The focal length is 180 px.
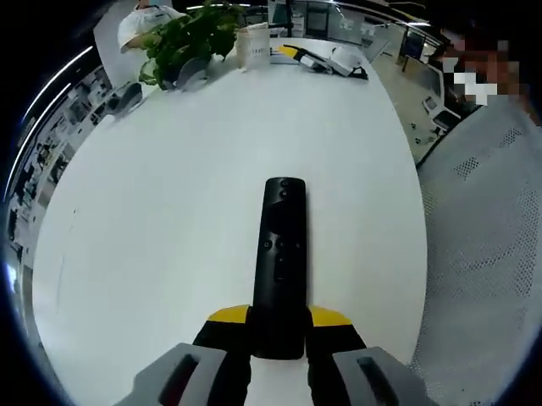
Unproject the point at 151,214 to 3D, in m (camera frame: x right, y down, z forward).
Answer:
(-0.154, -0.001, 0.174)

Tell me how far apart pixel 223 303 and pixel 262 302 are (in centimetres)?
4.9

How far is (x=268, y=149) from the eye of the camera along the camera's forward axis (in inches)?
8.07

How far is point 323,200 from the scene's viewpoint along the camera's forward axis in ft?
0.560

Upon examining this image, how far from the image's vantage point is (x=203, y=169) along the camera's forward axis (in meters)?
0.197

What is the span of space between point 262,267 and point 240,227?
0.186ft

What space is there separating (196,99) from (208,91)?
0.123ft

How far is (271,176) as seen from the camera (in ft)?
0.610

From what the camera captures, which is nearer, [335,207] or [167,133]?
[335,207]

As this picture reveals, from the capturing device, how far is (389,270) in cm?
13.4

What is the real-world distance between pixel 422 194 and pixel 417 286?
0.115 meters

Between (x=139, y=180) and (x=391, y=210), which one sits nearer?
(x=391, y=210)

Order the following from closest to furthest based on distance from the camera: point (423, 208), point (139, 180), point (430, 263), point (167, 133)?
point (430, 263), point (423, 208), point (139, 180), point (167, 133)

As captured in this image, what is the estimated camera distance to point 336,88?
11.37 inches

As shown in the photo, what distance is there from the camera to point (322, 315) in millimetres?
88

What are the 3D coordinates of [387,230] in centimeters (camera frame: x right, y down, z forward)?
(10.4, 1.5, 15.1)

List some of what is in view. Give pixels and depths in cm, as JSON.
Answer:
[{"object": "white round table", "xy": [152, 221], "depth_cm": 17.0}]

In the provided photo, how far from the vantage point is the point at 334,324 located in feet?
0.258
